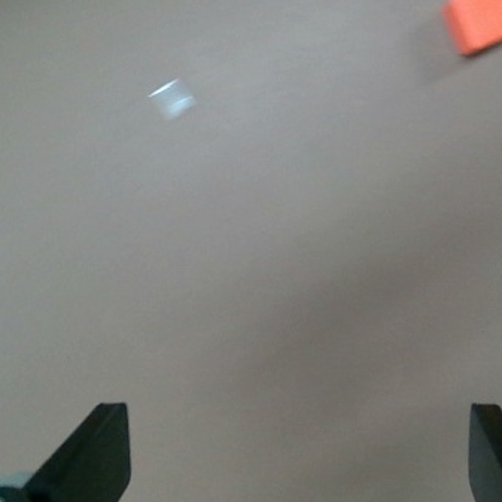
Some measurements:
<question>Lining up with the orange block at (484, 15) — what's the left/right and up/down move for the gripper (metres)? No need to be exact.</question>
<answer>0.14 m to the right / 0.19 m up.</answer>
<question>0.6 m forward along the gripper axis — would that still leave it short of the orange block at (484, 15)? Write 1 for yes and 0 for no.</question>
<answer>0</answer>
